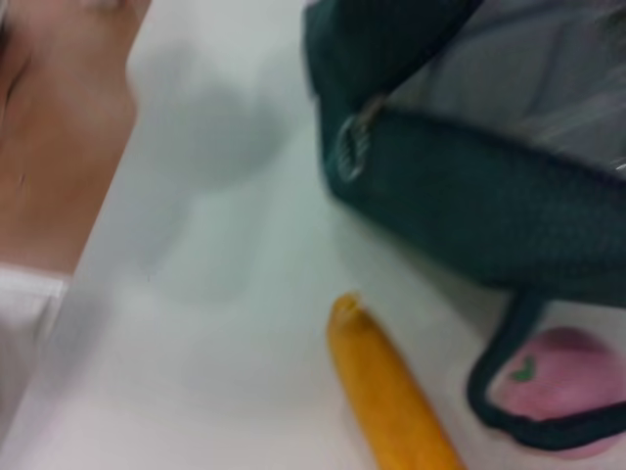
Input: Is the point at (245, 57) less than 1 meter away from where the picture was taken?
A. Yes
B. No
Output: A. Yes
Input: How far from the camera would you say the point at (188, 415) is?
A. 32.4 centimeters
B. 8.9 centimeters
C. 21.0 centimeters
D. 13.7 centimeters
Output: A. 32.4 centimeters
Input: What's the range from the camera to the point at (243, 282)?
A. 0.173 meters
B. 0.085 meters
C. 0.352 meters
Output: C. 0.352 meters
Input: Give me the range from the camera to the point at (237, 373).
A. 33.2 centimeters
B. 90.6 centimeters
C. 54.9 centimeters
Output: A. 33.2 centimeters
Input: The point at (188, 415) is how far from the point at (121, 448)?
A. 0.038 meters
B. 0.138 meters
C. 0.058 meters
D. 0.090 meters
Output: A. 0.038 meters
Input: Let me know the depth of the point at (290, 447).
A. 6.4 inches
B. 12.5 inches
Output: B. 12.5 inches
